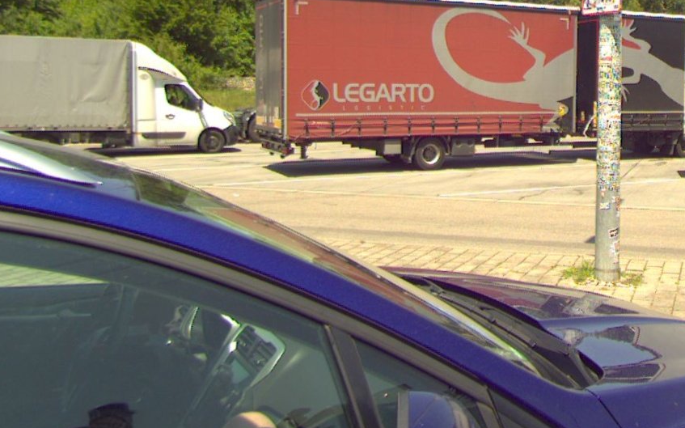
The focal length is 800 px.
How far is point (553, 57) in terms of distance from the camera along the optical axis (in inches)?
780

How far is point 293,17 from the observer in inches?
692

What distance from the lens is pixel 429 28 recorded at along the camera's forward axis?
18.6 meters

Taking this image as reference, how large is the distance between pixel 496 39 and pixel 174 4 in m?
22.4

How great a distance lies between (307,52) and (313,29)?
20.2 inches

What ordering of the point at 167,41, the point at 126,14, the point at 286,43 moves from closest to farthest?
the point at 286,43 < the point at 167,41 < the point at 126,14

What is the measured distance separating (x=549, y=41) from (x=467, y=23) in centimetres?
245

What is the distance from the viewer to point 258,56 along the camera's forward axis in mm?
19168

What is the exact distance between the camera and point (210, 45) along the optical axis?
41364 mm

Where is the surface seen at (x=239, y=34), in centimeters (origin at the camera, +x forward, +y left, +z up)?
(4192, 510, 885)

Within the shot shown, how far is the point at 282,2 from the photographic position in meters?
17.5

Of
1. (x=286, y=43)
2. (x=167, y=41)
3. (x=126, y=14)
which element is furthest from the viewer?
(x=126, y=14)

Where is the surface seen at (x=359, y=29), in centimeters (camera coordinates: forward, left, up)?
(1807, -38, 401)

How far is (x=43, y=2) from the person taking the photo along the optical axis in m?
41.7

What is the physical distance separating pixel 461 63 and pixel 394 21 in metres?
1.98

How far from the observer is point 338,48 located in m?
18.0

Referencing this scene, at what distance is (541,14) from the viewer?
64.2 feet

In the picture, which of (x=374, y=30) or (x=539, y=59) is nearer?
(x=374, y=30)

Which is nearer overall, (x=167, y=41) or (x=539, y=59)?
(x=539, y=59)

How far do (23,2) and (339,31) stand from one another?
27.7 m

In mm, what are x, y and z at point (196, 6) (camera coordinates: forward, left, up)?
(38462, 6644, 9340)

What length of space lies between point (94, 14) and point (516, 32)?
26.4 metres

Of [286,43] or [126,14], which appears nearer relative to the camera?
[286,43]
